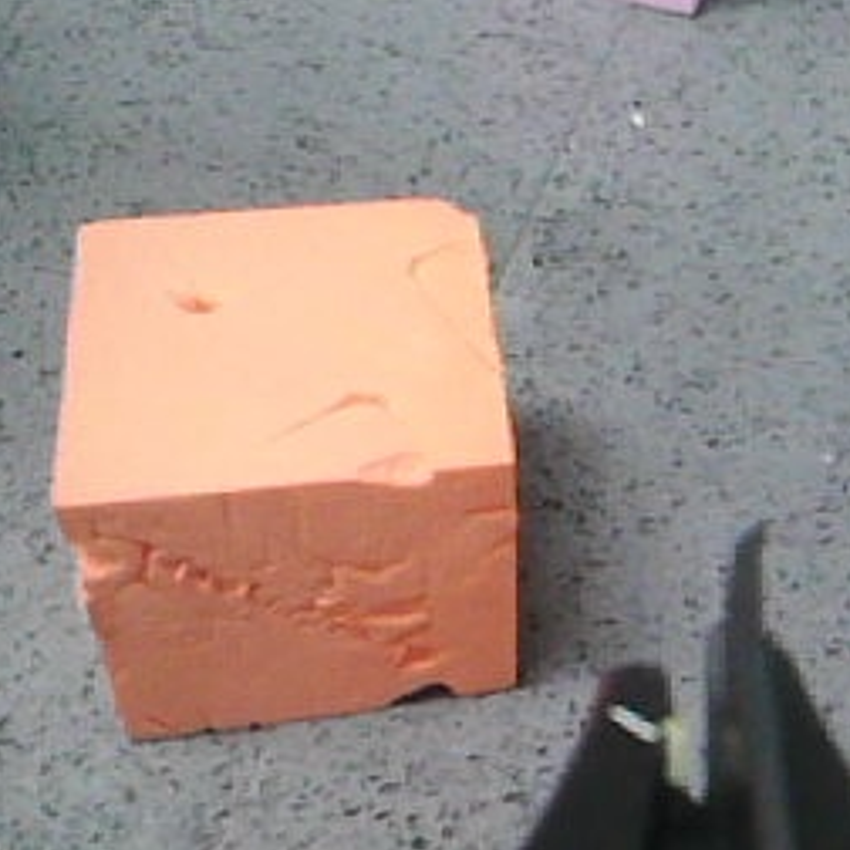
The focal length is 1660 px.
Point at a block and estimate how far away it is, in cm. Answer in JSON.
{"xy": [288, 446], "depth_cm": 23.6}
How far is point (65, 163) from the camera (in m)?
0.367
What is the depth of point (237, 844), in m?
0.257
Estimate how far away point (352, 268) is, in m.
0.263
